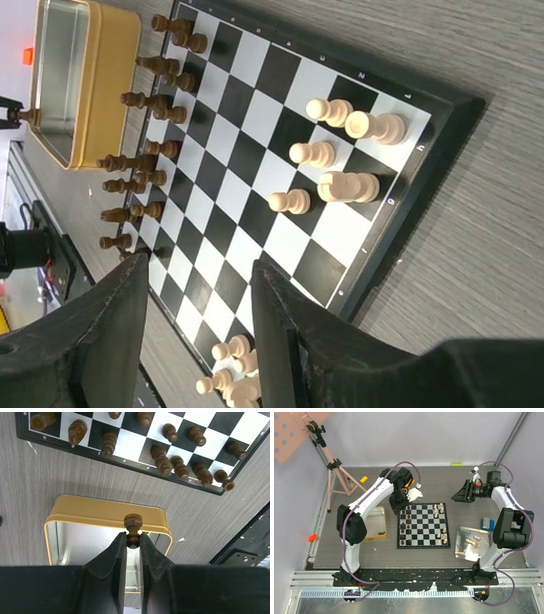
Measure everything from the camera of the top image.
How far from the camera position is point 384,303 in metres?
0.278

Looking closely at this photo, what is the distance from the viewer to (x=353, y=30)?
28.9 cm

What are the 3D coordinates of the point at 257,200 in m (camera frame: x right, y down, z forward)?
(-0.012, -0.002, 0.330)

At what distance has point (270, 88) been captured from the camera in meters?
0.317

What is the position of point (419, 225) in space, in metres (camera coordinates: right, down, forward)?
(0.080, 0.012, 0.262)

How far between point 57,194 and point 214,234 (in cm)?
43.4

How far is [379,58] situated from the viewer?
0.885ft

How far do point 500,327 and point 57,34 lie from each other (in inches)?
23.56

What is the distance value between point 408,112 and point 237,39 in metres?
0.153

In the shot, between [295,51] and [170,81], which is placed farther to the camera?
[170,81]

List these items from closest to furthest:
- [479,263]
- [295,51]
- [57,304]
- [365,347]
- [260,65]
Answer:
[365,347]
[479,263]
[295,51]
[260,65]
[57,304]

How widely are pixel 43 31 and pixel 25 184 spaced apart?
1.135 ft

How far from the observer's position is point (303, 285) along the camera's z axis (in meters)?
0.300

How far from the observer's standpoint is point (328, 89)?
0.928 feet

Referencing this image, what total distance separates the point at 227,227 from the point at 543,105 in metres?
0.215

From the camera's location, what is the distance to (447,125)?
23.5 centimetres

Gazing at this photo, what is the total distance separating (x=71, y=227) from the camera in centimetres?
64.7

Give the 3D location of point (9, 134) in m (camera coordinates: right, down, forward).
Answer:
(-0.536, -0.143, 0.860)

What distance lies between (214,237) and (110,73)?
23.6cm

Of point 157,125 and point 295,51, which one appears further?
point 157,125

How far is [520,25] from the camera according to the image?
227 mm

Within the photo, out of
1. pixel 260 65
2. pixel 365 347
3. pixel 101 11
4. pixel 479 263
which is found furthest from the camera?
pixel 101 11

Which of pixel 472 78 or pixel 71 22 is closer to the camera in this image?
pixel 472 78
